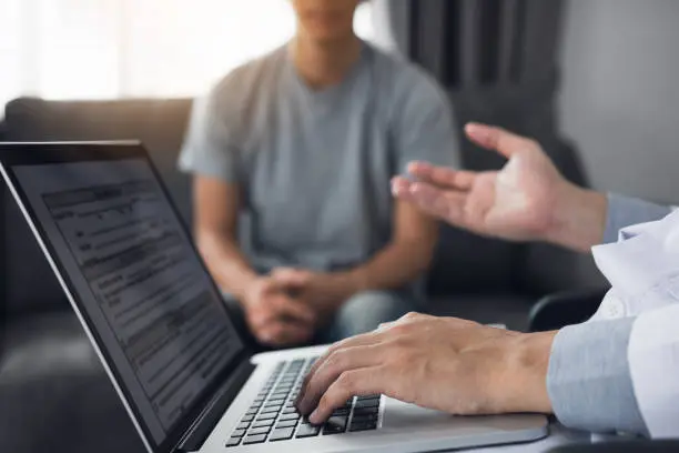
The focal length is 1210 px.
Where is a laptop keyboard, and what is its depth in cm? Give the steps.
Position in the image: (287, 419)
Endpoints: (243, 415), (378, 408)
Size in pixels = √((378 − 243)² + (415 − 408)²) = 135 px
True size ≈ 11.3 cm
Distance = focal length × true size ÷ size in pixels = 1210 × 11.3 ÷ 135 = 101.3 cm
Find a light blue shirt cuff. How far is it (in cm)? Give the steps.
Position in the image: (595, 379)
Endpoints: (585, 323), (605, 432)
Size in pixels = √((605 − 585)² + (432 − 323)²) = 111 px
True size ≈ 8.4 cm
Distance = focal length × true size ÷ size in pixels = 1210 × 8.4 ÷ 111 = 91.6 cm
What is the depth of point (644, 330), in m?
0.92
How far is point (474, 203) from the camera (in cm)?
138.5
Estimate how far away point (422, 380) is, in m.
0.96
